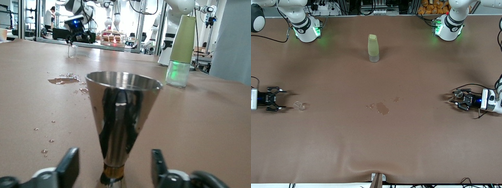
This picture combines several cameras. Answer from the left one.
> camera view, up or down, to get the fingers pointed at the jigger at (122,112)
up
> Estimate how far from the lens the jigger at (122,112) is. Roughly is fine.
12cm
